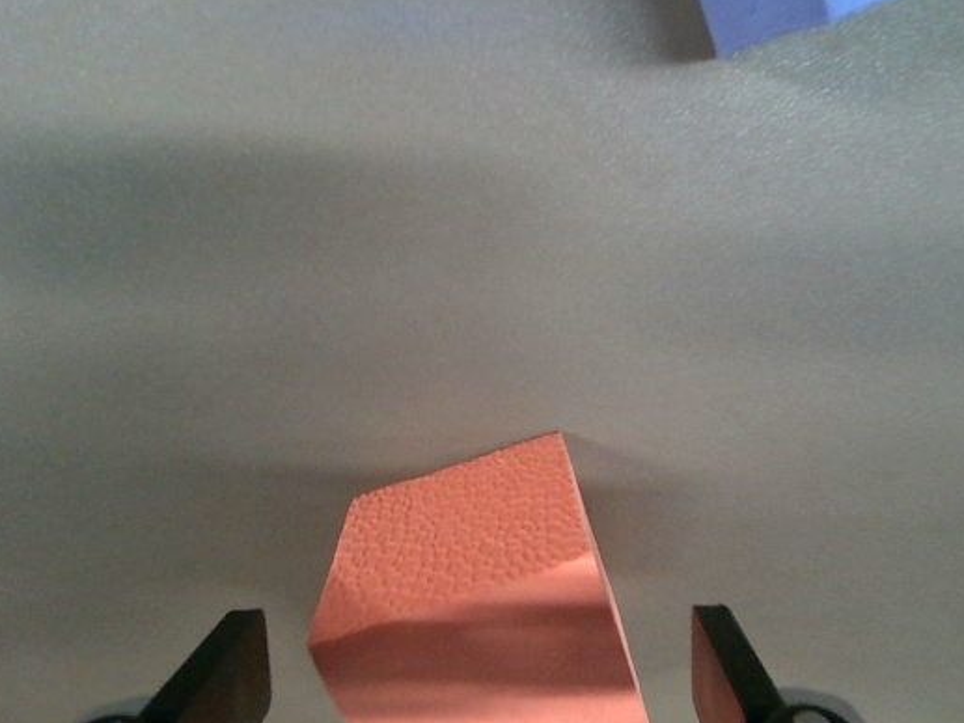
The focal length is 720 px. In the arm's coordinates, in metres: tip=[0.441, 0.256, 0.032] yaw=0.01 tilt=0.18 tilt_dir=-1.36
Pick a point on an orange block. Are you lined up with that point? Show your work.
Orange block: pixel (476, 628)
Spot straight below the gripper: (481, 615)
Offset right in the image ~ -0.001 m
Offset up in the image ~ 0.015 m
Image right, in the arm's axes = (cos(yaw), sin(yaw)) = (cos(0.01), sin(0.01)) = (1.000, 0.010)
Image up, in the arm's axes = (-sin(yaw), cos(yaw)) = (-0.010, 1.000)
Move = offset right * image right + offset up * image up = -0.001 * (1.000, 0.010) + 0.015 * (-0.010, 1.000) = (-0.001, 0.015) m
New position = tip + move = (0.441, 0.256) + (-0.001, 0.015) = (0.440, 0.271) m
Distance to move = sqrt((-0.001)**2 + 0.015**2) = 0.015 m
Lined up (within 0.02 m)? 0.015 < 0.02, so yes
